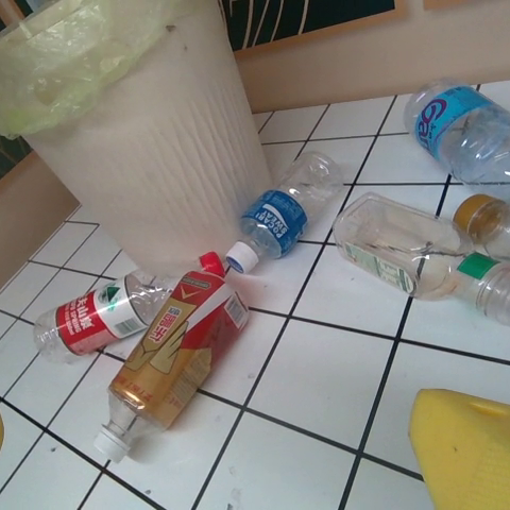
Prompt: To put the orange-filled bottle located at (203,316) at the blue-labelled bottle located at (274,222), which way in the frame must it move? Answer with up or down.
Response: up

Prompt: Which sideways direction, as seen in the image, moves the gripper away from the blue-labelled bottle located at (274,222)?
Response: left

